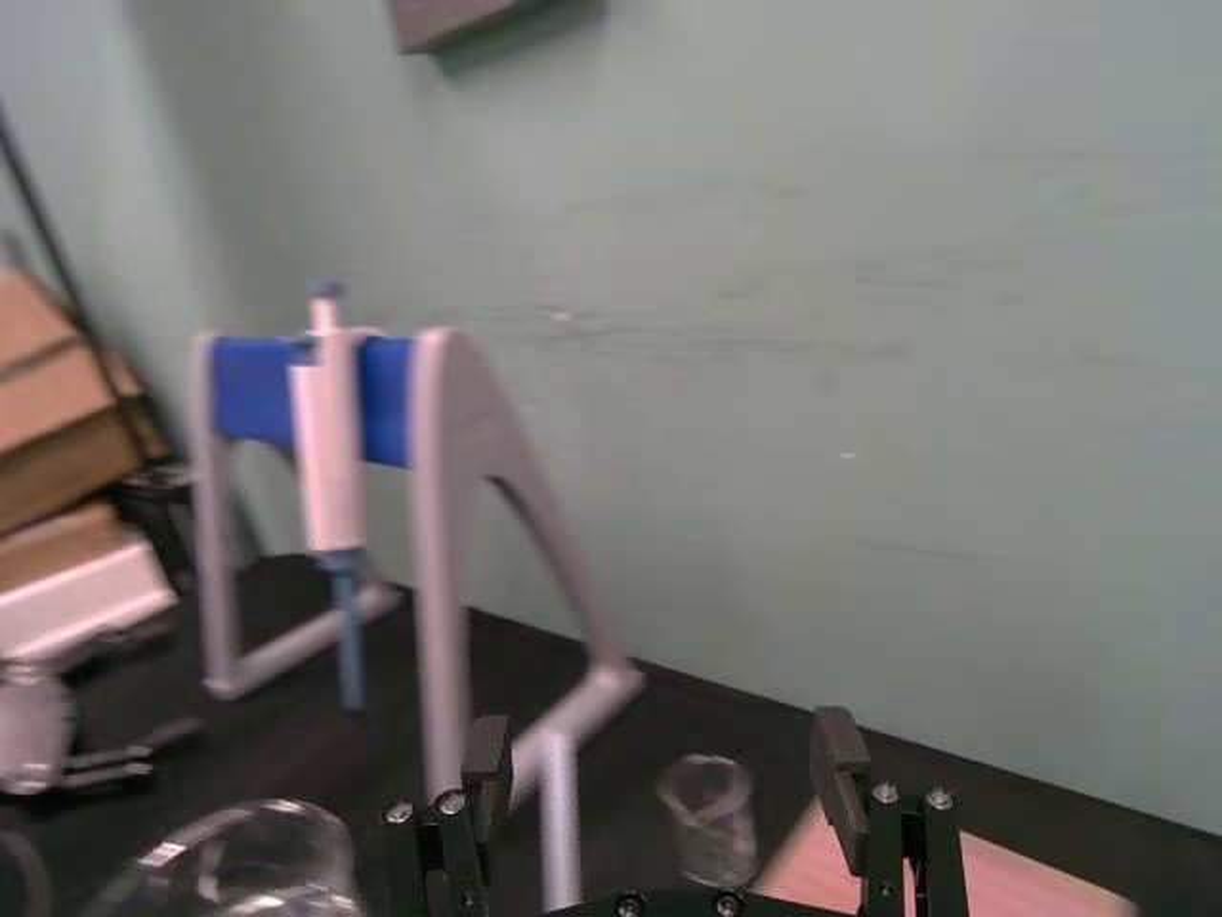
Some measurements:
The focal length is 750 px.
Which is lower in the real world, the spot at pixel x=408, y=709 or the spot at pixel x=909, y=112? The spot at pixel x=408, y=709
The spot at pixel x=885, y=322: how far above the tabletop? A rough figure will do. 174 millimetres
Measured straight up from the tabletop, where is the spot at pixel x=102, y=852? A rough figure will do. 0 millimetres
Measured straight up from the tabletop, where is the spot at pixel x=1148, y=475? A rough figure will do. 62 millimetres
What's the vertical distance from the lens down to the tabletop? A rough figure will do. 334 millimetres
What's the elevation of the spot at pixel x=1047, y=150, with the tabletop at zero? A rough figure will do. 289 millimetres
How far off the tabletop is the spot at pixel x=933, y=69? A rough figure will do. 352 millimetres
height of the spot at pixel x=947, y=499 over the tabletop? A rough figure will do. 22 millimetres
